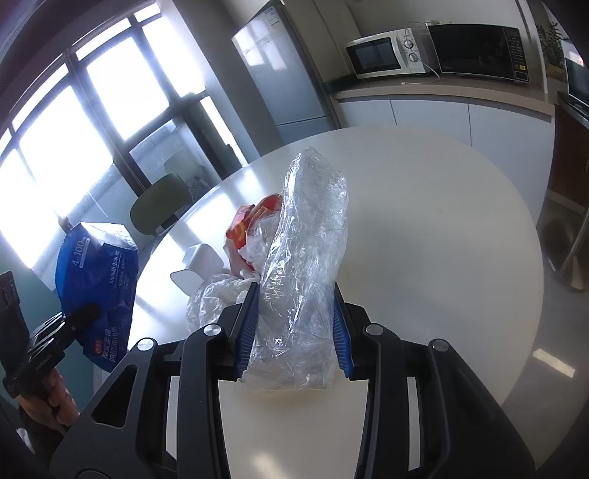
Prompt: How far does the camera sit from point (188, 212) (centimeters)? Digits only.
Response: 62.2

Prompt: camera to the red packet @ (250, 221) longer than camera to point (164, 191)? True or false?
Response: false

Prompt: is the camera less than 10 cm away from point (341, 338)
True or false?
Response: true

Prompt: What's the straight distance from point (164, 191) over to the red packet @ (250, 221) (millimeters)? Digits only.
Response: 1423

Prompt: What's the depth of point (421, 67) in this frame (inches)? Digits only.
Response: 27.8

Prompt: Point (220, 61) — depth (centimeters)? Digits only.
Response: 124.5

